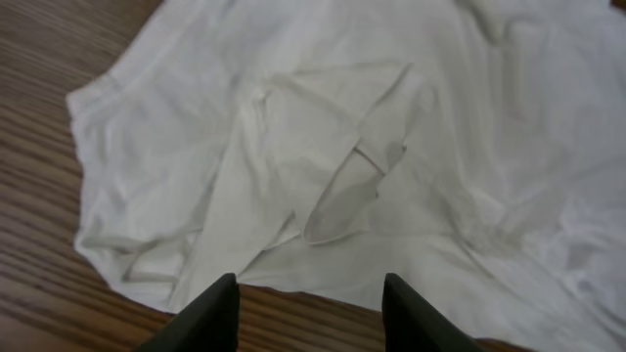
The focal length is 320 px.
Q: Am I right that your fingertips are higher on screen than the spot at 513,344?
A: Yes.
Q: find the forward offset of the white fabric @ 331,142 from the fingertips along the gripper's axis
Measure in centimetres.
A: 13.3 cm or so.
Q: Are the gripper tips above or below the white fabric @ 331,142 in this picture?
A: The gripper tips appear below the white fabric @ 331,142 in the picture.
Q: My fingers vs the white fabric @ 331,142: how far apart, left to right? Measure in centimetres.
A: Estimate: 1.2 cm right.
